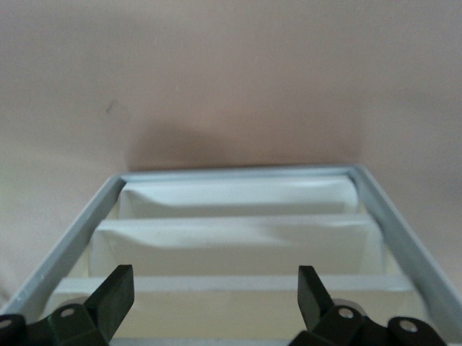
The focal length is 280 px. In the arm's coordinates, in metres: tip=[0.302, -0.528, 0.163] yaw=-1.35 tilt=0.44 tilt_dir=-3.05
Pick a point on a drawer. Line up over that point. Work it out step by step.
Drawer: at (231, 285)
Going straight down, the gripper lands at: (232, 154)
Error right in the picture ≈ 0.008 m
Error up in the picture ≈ -0.018 m
Picture right, in the arm's axes = (cos(yaw), sin(yaw)) = (cos(-1.35), sin(-1.35)) = (0.219, -0.976)
Picture up, in the arm's axes = (-sin(yaw), cos(yaw)) = (0.976, 0.219)
Move = error right × picture right + error up × picture up = 0.008 × (0.219, -0.976) + (-0.018) × (0.976, 0.219) = (-0.016, -0.012) m
Target = tip + move = (0.302, -0.528) + (-0.016, -0.012) = (0.286, -0.540) m
Length of the move = √((-0.016)² + (-0.012)²) = 0.02000 m
Lined up already (within 0.02 m)? 0.02000 ≥ 0.02, so no
